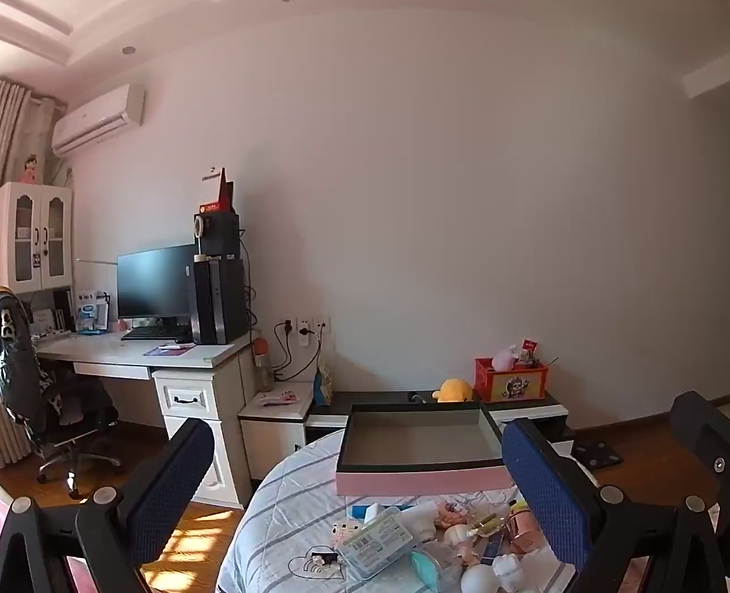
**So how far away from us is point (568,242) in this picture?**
165.2 cm.

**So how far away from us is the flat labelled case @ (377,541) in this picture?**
32.3 cm.

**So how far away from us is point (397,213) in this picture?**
168.1 cm.

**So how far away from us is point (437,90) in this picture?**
162.4 cm.

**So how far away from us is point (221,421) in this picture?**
123.8 cm.

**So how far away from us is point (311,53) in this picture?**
162.8 cm.

